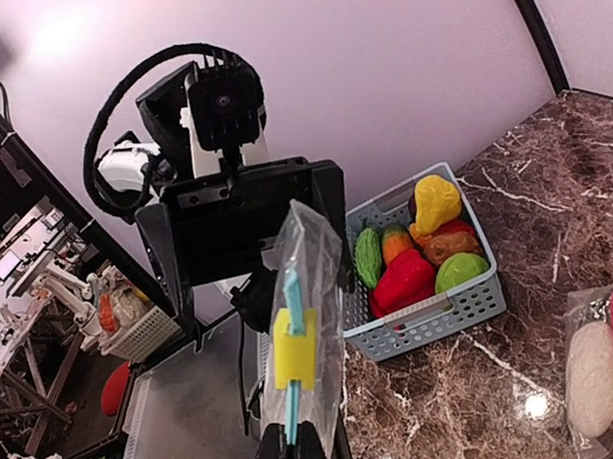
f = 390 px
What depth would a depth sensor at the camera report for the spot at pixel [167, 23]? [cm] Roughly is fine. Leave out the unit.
60
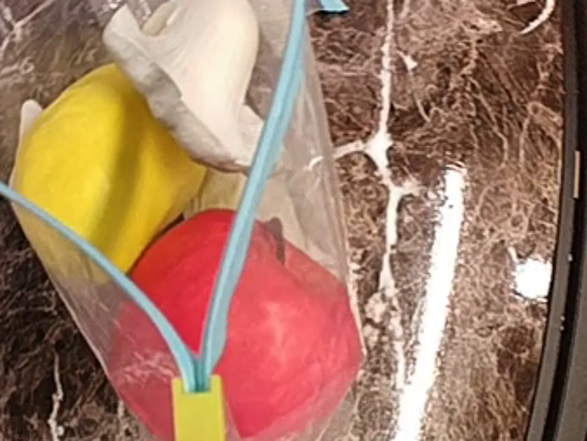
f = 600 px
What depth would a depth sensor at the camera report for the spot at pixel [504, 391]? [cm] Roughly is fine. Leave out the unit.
29
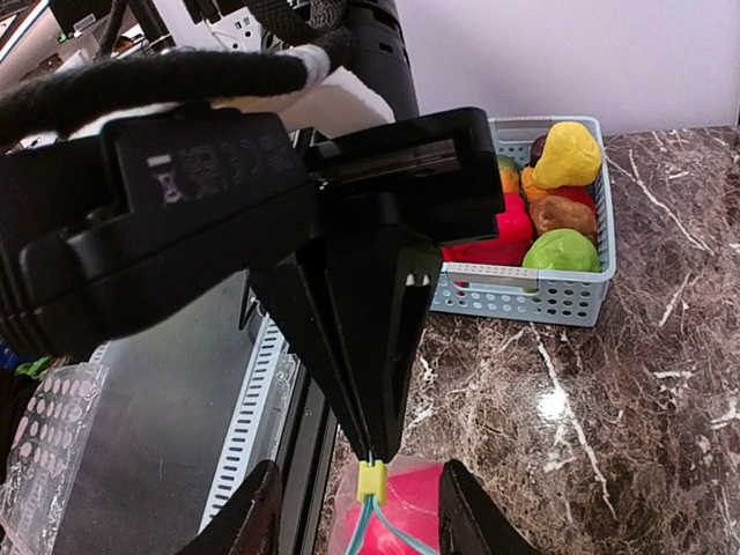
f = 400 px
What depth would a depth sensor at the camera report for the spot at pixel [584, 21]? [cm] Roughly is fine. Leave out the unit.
44
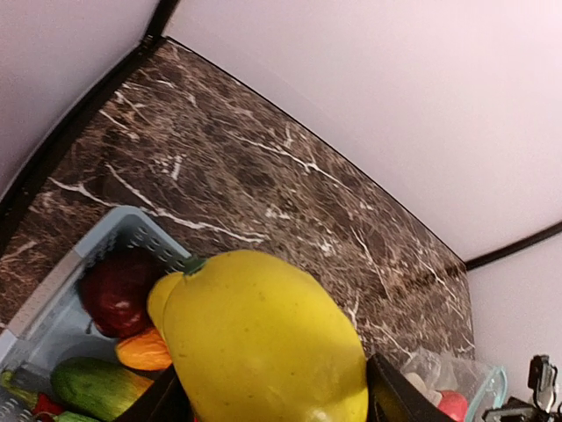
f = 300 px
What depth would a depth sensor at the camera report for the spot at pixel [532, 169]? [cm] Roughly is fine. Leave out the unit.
57
